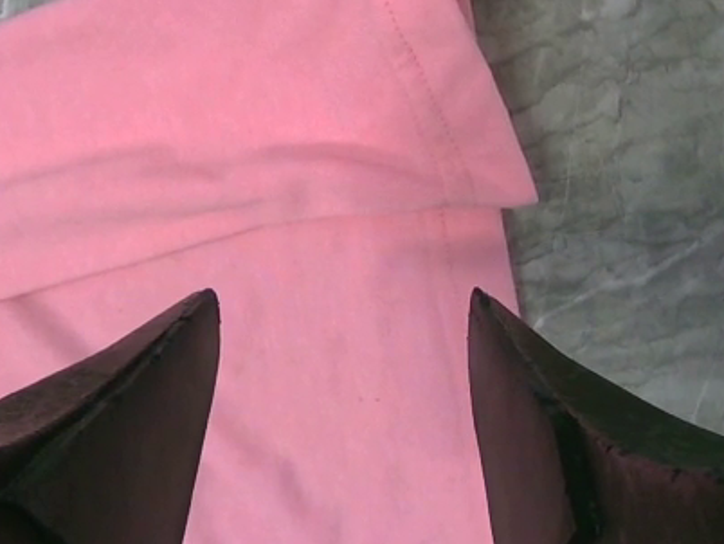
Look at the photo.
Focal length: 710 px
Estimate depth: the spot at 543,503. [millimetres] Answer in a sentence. The spot at 543,503 appears at a camera distance of 85 mm.
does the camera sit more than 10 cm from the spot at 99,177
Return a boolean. True
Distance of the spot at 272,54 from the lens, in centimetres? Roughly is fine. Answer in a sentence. Looking through the camera, the spot at 272,54 is about 20 cm away.
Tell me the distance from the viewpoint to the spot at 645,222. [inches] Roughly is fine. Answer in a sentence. The spot at 645,222 has a depth from the camera of 7 in.
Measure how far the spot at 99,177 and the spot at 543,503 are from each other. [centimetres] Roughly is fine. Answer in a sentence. The 3D distance between the spot at 99,177 and the spot at 543,503 comes to 19 cm.
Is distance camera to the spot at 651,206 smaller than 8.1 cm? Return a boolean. False
